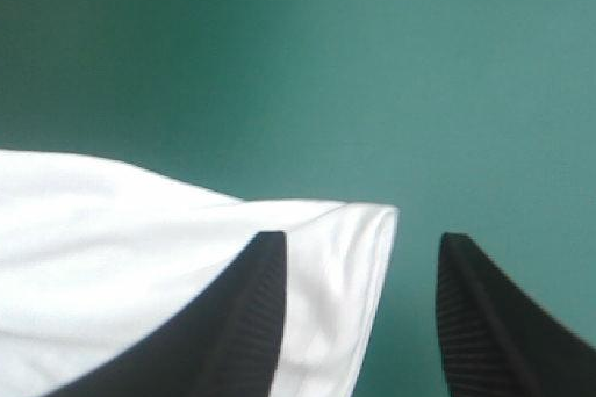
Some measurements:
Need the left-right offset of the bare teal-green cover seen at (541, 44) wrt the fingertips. Right: 9.0 cm
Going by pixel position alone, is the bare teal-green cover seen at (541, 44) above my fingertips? Yep
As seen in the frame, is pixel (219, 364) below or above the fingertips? Below
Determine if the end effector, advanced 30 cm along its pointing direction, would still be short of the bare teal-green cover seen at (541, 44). Nope
